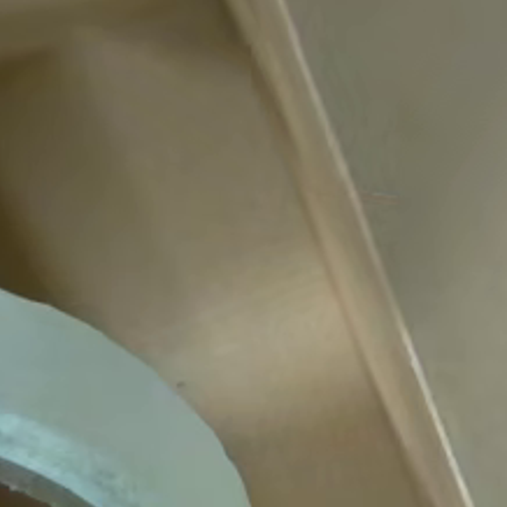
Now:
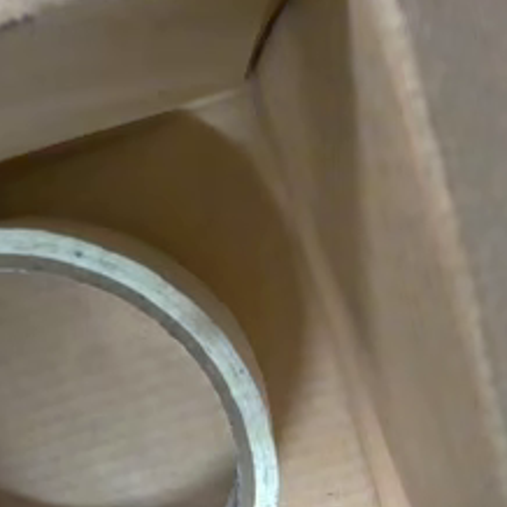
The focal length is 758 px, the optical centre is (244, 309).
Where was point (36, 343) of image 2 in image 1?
[91, 164]
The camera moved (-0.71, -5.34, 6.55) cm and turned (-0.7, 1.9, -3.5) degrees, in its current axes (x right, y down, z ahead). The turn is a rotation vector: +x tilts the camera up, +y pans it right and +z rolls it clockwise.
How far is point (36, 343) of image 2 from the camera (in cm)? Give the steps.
Match in image 1: (91, 164)
Lens distortion: small
Without the rotation = (91, 164) rotated by (0.7, -1.9, 3.5) degrees = (74, 143)
Shift in y = 143 - 343 = -200 px
Pixels from centre = 143 - 309 = -166 px
Depth = (focal length · move down - pixels from centre · move ahead) / shift = (758 · (-5.34) - (-166) · 6.55) / (-200) = (-4047.72 - (-1087.3)) / (-200) = -2960.42 / (-200) = 14.8 cm
